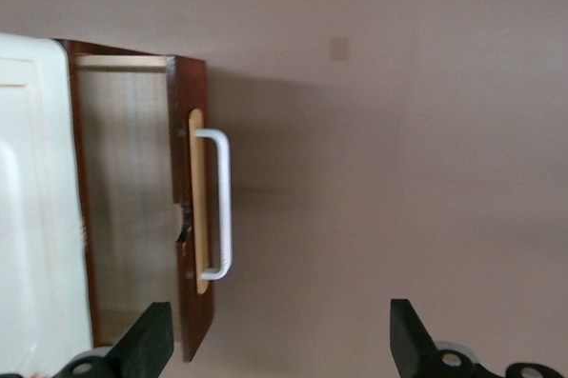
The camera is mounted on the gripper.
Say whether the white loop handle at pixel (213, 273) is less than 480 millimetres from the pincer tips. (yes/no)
Yes
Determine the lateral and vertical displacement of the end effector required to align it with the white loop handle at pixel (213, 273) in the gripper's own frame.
Left by 93 millimetres, down by 109 millimetres
